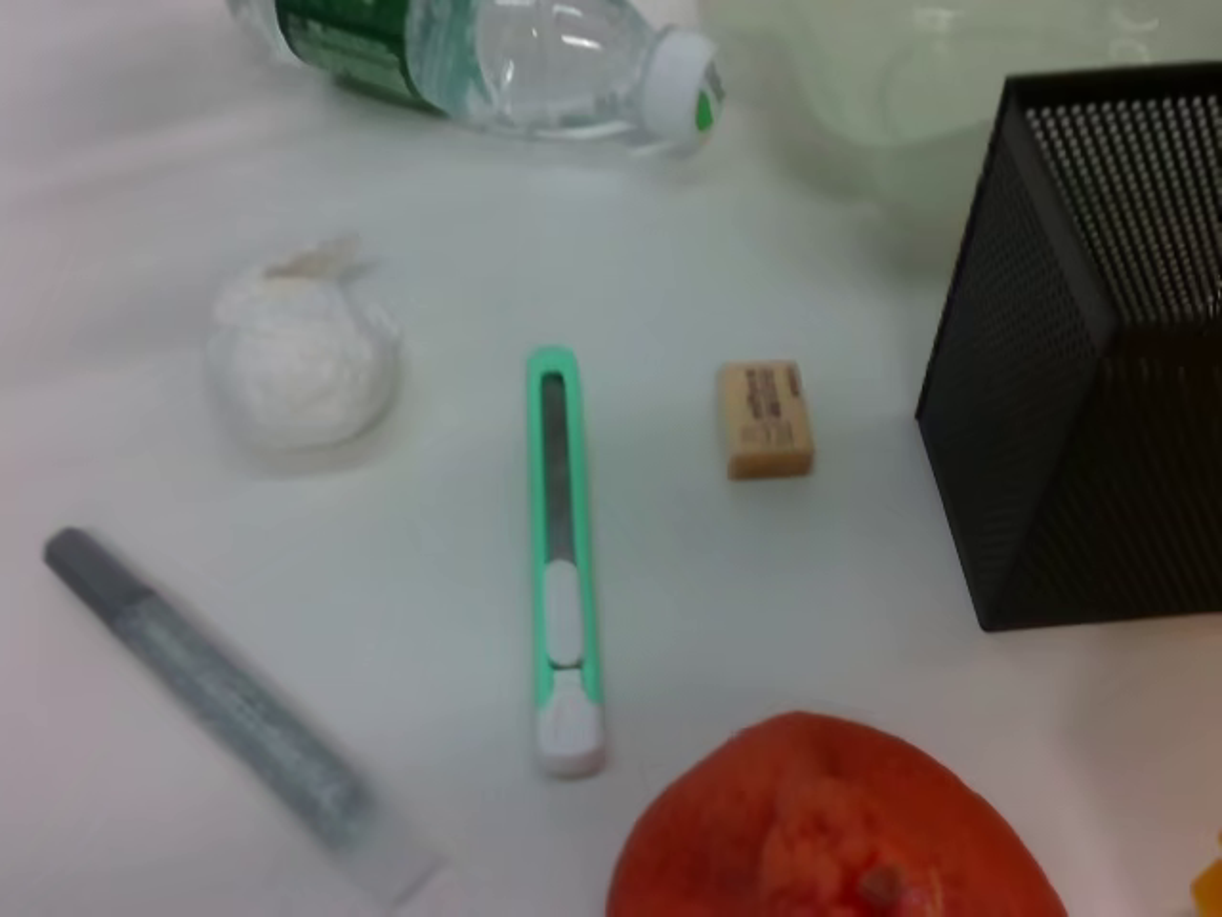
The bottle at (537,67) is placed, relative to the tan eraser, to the left in this shot.
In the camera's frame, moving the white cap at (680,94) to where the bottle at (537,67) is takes 0.045 metres left, 0.011 metres up and 0.010 metres forward.
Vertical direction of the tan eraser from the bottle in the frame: down
